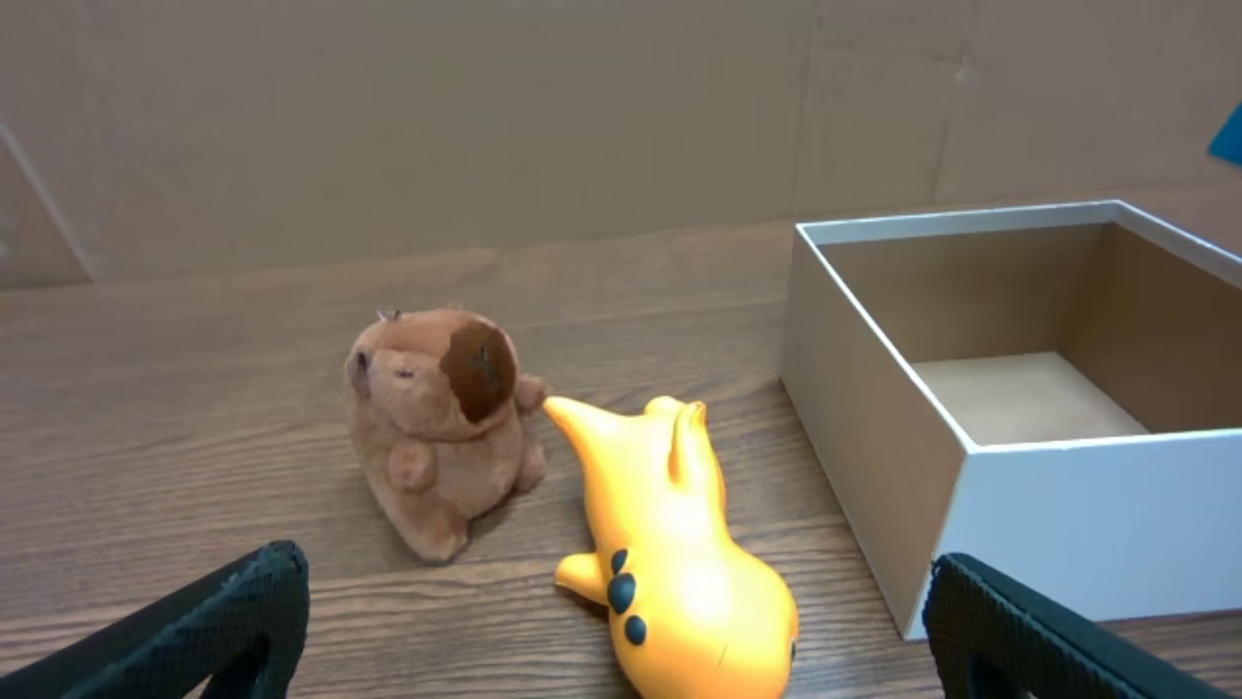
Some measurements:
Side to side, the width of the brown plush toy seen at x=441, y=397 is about 8.7 cm.
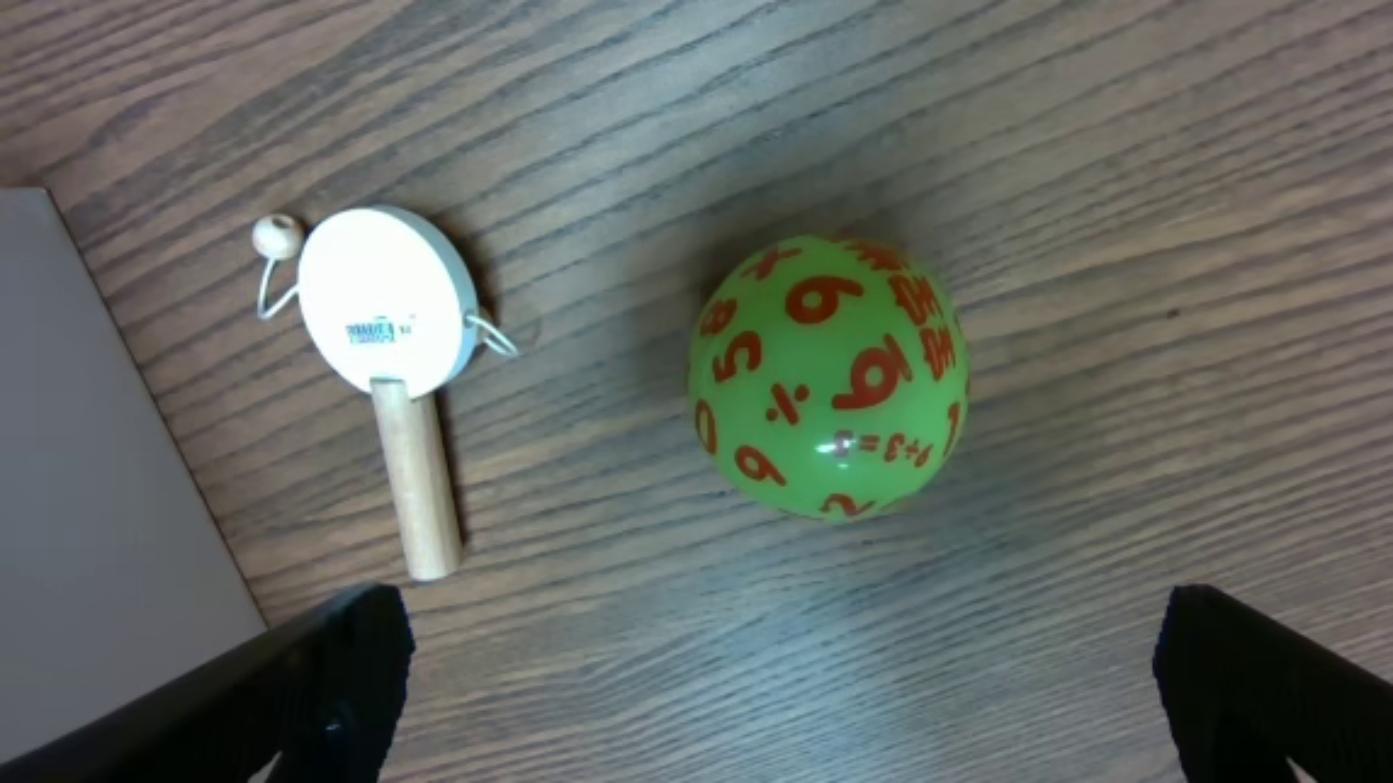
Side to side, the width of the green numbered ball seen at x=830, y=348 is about 5.9 cm.
